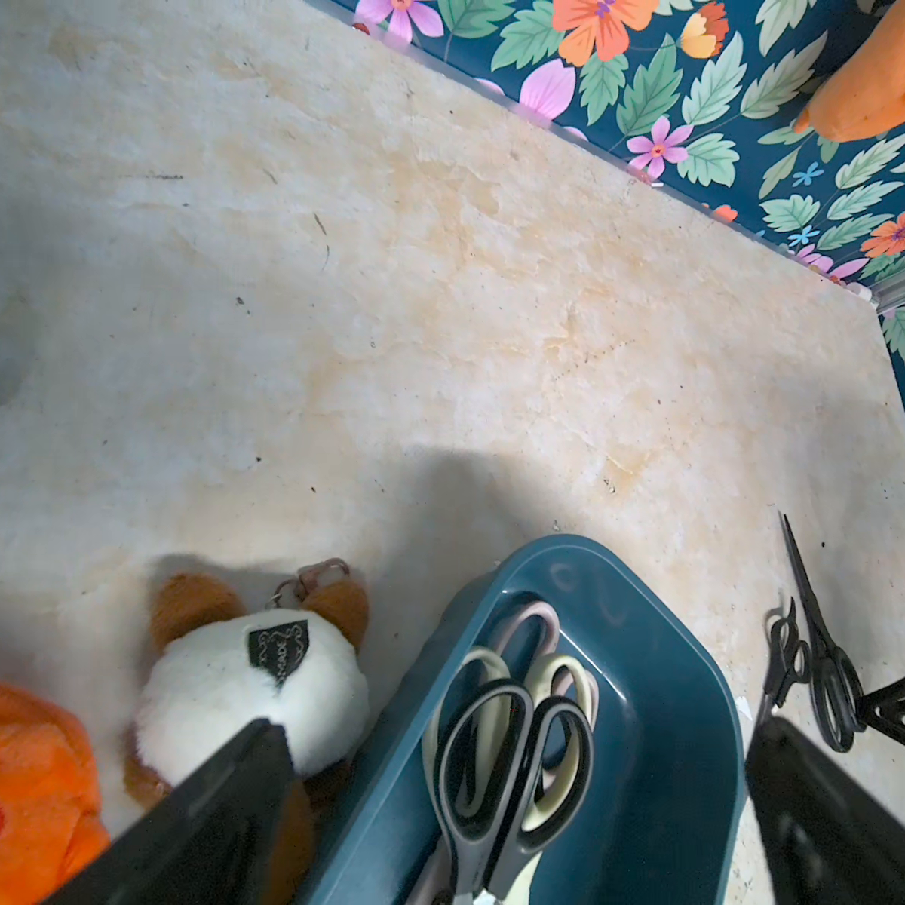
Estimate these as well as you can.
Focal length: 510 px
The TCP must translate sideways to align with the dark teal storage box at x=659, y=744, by three inches to the right.
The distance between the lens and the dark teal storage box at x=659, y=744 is ten inches.
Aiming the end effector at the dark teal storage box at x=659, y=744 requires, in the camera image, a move down.
